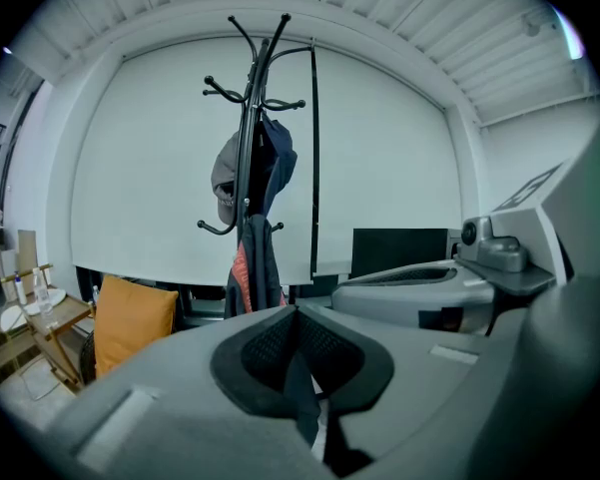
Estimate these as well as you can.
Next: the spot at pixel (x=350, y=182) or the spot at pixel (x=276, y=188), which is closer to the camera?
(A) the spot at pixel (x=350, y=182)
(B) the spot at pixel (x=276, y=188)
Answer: (B)
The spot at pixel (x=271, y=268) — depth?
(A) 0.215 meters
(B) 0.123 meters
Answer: (A)
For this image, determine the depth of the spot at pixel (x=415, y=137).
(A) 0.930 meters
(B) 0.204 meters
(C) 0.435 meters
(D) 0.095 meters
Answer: (A)
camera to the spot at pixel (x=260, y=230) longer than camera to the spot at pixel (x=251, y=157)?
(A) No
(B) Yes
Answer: (A)
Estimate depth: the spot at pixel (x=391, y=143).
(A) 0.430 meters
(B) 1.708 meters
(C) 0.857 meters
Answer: (C)
